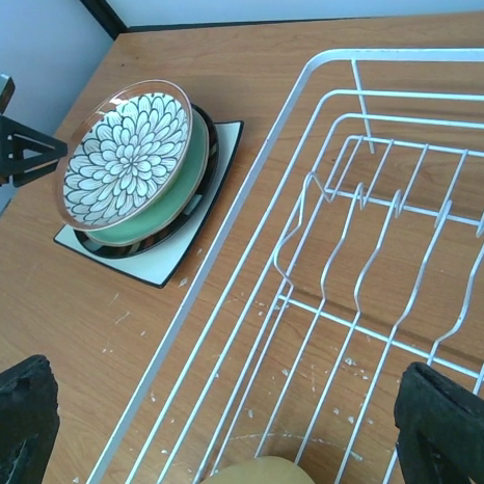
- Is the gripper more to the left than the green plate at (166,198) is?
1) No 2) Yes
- 1) No
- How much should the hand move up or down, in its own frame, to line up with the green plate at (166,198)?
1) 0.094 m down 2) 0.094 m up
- 1) 0.094 m down
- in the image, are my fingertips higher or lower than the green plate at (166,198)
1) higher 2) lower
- 2) lower
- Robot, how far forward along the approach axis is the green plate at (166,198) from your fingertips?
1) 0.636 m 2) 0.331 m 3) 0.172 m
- 2) 0.331 m
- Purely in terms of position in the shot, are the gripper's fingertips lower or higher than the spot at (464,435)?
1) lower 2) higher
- 2) higher
